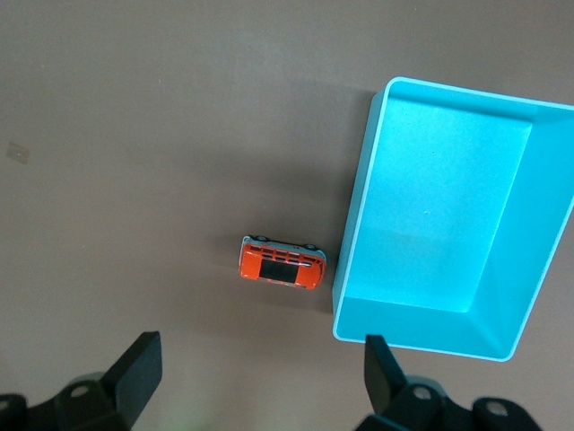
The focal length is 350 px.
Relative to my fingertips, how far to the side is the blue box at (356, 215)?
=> Right 8.8cm.
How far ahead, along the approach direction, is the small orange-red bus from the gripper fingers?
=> Approximately 29.9cm.
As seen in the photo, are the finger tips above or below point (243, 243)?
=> Below.
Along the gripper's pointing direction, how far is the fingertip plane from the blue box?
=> Approximately 23.0cm.
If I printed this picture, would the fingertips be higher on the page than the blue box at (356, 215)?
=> No.
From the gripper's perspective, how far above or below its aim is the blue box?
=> Up 3.4cm.
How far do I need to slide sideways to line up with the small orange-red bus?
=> Right 0.4cm.
